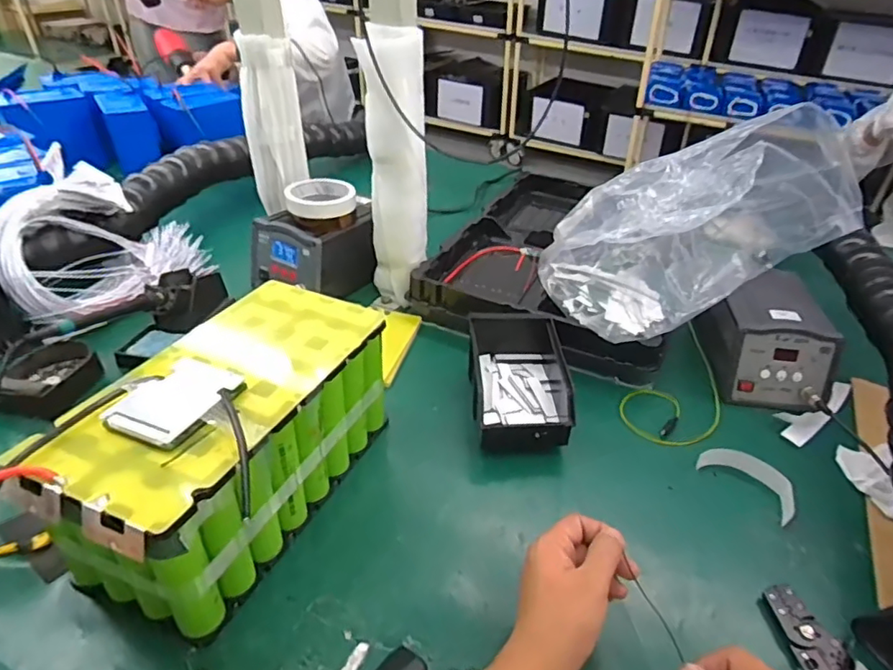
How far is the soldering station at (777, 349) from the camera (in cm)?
77.7
